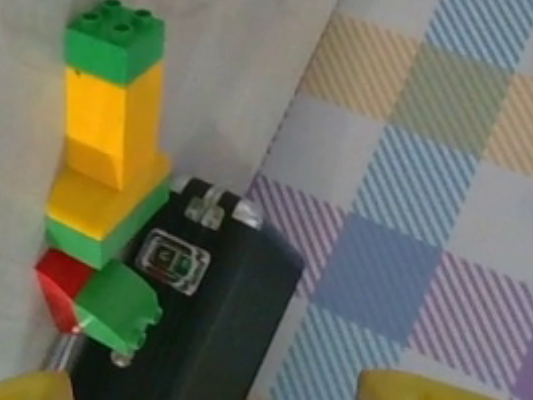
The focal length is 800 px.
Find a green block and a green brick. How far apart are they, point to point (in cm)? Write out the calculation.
Green block: at (116, 41), depth: about 33.4 cm
Green brick: at (116, 308), depth: about 40.0 cm
Difference across the image: about 12.9 cm
Depth difference = 40.0 - 33.4 = 6.6 cm
Distance = sqrt(difference across the image^2 + depth difference^2) = sqrt(12.9^2 + 6.6^2) = 14.5 cm
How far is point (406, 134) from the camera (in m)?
0.72
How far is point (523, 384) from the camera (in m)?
0.63
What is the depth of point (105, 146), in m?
0.36
